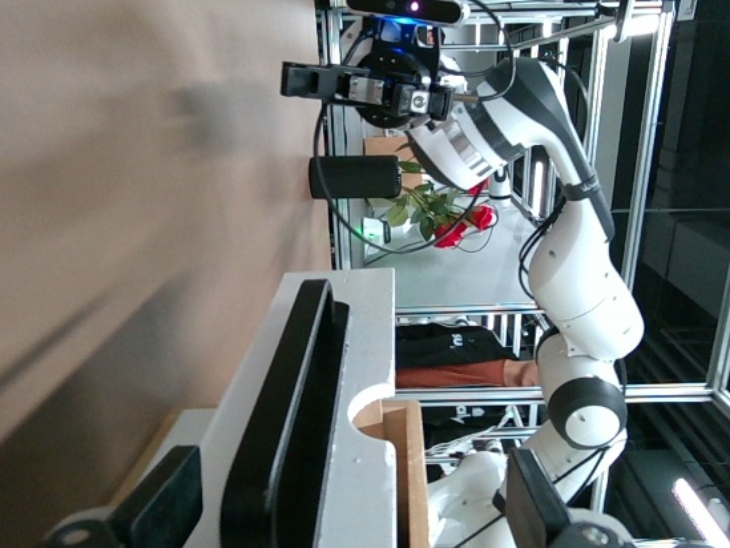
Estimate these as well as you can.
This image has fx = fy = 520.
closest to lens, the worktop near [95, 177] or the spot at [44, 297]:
the spot at [44, 297]
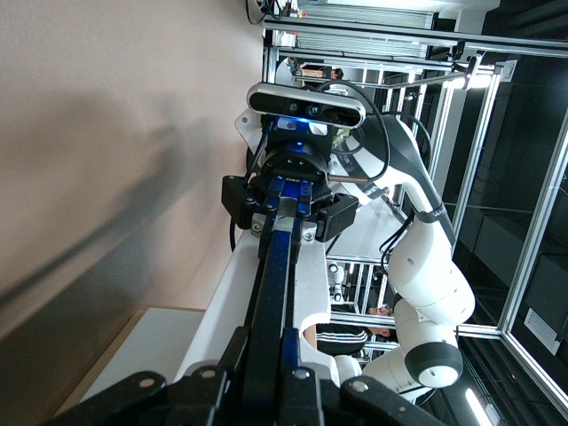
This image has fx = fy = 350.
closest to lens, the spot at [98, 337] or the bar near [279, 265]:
the bar near [279, 265]
